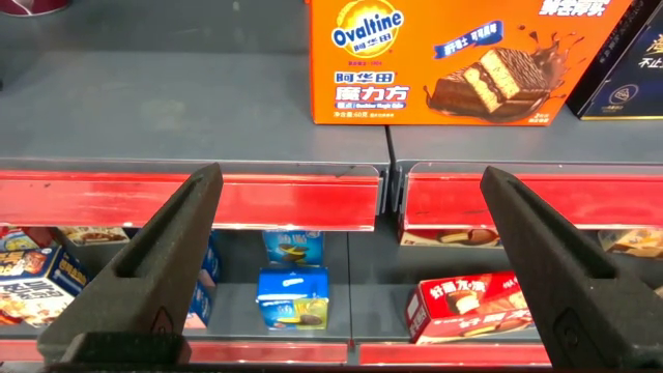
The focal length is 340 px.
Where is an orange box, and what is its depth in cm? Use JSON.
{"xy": [455, 62], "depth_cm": 21.6}
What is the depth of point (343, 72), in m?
0.22
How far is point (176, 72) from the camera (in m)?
0.29
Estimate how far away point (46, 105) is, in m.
0.27
